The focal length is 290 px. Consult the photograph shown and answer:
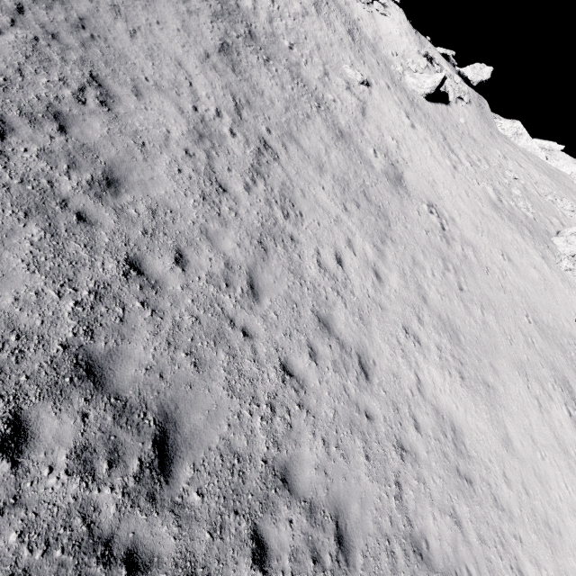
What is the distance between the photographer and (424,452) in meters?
8.37

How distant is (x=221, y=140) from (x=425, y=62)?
3077cm

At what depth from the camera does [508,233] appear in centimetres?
2019

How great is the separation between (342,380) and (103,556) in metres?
5.81

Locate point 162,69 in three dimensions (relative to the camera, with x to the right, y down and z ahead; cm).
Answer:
(-433, -752, 992)

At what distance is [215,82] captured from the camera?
1162 cm

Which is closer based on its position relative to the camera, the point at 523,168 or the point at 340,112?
the point at 340,112

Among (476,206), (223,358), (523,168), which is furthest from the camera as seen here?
(523,168)

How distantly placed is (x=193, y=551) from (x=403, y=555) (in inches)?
196

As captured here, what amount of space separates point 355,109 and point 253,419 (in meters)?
19.9

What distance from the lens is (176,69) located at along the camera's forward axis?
34.2 feet

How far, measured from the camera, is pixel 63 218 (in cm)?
552

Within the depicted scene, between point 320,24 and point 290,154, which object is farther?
point 320,24

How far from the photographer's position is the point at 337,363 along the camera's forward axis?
8148mm

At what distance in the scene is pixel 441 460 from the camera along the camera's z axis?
8586mm

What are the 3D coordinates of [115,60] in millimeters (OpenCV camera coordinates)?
(-5190, -6843, 8672)

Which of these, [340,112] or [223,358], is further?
[340,112]

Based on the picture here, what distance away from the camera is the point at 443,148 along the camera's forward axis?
78.2 ft

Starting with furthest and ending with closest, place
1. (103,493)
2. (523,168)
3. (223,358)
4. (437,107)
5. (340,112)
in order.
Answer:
(523,168), (437,107), (340,112), (223,358), (103,493)

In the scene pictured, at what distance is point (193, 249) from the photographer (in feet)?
23.4

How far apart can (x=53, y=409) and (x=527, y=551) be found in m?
13.0

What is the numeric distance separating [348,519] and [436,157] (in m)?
24.0

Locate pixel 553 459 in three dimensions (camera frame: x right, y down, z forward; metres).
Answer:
(10.31, 6.65, 11.16)
